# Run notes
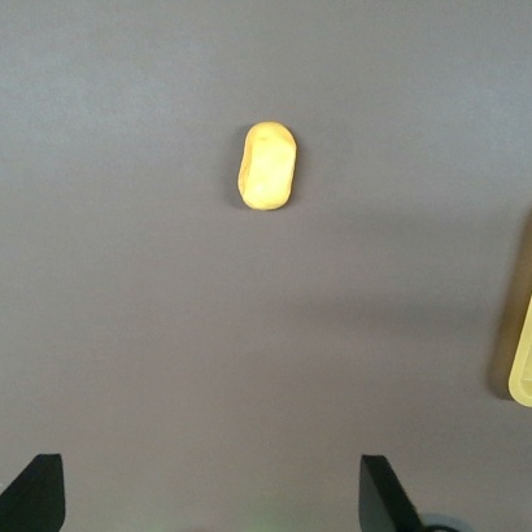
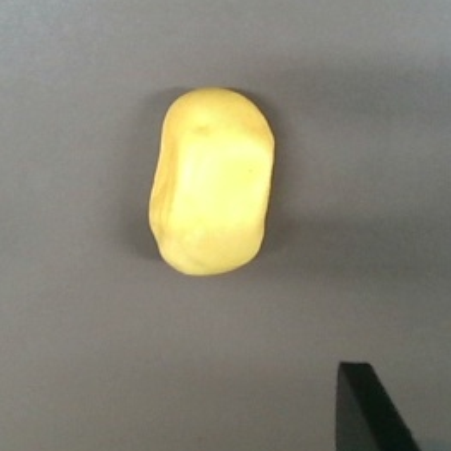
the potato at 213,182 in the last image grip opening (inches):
2.2
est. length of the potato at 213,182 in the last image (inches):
3.5
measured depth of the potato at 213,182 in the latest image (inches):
11.9
